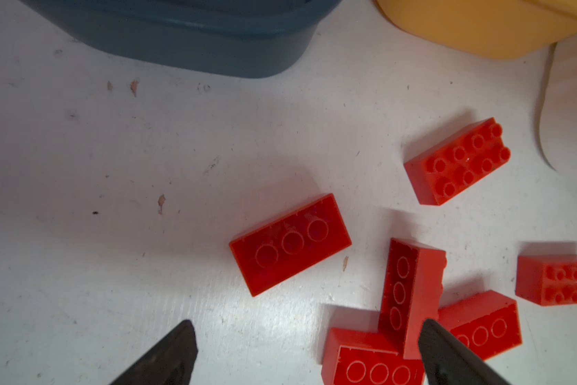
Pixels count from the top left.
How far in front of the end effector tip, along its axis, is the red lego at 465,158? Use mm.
Approx. 84 mm.
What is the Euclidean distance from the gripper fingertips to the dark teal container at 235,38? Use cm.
11.0 cm.
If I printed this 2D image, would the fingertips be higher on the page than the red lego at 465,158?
No.
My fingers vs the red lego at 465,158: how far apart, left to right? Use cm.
From here, 10.4 cm to the right.
